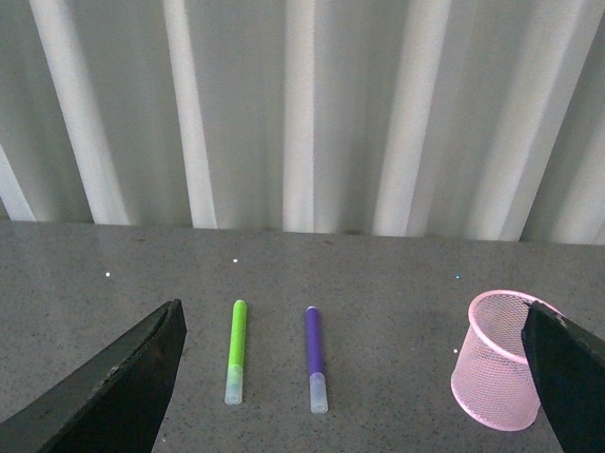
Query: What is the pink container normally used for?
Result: Holding pens or small items
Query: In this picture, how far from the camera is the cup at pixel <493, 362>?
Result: About 33.9 cm.
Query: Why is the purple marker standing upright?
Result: It isn't standing upright; the purple marker is lying flat on the dark surface.
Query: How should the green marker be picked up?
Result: Grip it across its narrow width near the middle, with the fingers on either side of the barrel.
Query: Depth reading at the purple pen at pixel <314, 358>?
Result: About 43.6 cm.
